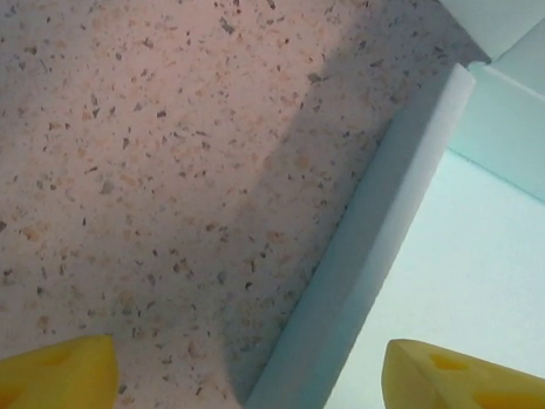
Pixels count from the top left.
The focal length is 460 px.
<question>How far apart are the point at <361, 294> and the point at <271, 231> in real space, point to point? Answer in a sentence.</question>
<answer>A string stretched from the point at <361, 294> to the point at <271, 231> would measure 4.7 centimetres.</answer>
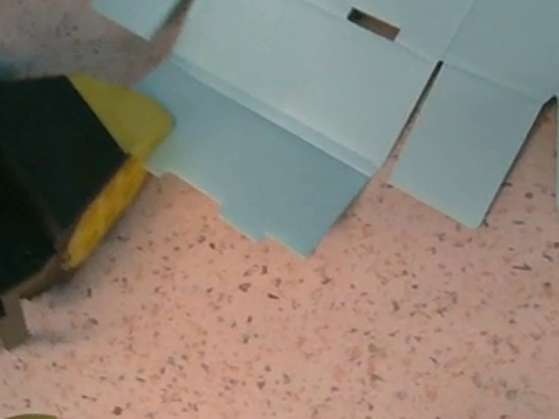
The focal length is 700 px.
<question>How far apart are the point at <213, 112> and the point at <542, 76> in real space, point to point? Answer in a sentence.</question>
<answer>A string stretched from the point at <213, 112> to the point at <542, 76> would measure 12.3 centimetres.</answer>
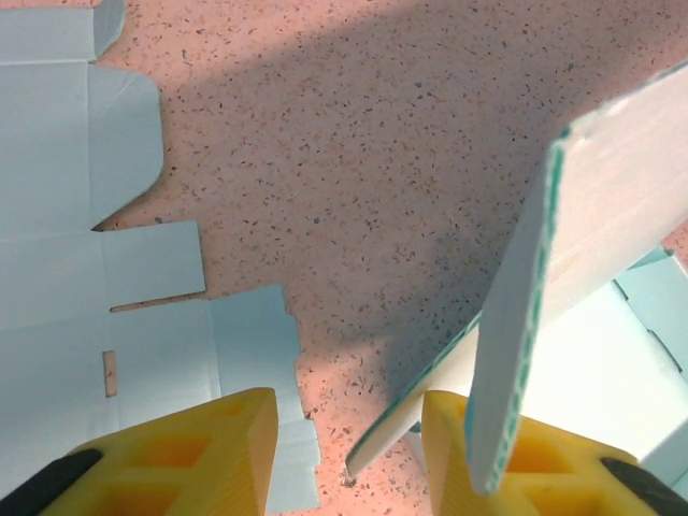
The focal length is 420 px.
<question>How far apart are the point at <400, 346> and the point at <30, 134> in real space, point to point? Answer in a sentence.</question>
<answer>A string stretched from the point at <400, 346> to the point at <30, 134> would measure 21.6 centimetres.</answer>
